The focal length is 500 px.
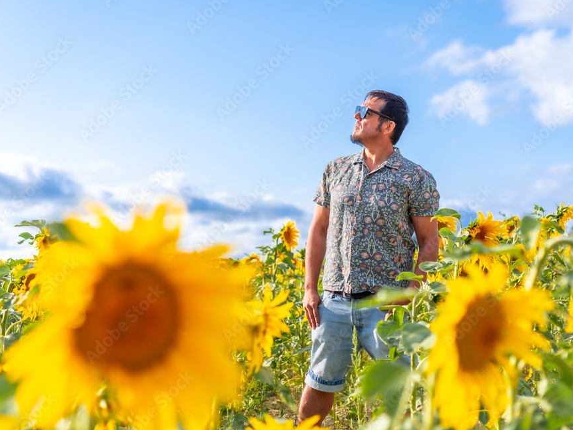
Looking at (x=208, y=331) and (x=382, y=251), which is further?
(x=382, y=251)

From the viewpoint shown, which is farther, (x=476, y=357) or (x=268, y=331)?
(x=268, y=331)

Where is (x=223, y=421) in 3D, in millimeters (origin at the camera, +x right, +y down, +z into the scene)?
(-318, 1044, 2535)

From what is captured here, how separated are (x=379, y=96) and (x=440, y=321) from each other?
8.89 ft

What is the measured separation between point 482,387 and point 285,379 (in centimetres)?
345

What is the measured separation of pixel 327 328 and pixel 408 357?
0.51m

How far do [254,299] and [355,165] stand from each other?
165 cm

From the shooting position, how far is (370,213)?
2843 mm

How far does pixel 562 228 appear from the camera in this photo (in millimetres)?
1710

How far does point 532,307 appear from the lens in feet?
2.48

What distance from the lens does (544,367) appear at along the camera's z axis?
960 mm

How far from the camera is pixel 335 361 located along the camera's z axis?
2892mm

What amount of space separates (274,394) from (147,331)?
12.7ft

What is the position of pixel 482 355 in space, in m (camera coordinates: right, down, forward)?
(0.30, 0.21, 0.76)

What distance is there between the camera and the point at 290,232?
16.6ft

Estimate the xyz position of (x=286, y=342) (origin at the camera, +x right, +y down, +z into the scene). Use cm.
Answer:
(0, 100, 392)

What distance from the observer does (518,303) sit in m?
0.76

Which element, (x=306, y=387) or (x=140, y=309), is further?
(x=306, y=387)

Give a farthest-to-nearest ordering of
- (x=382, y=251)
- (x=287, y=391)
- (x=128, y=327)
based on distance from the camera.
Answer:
(x=382, y=251), (x=287, y=391), (x=128, y=327)

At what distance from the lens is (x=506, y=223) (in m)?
2.54

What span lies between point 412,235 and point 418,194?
0.24 meters

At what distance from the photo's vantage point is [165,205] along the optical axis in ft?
2.19

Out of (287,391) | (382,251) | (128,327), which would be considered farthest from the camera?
(382,251)
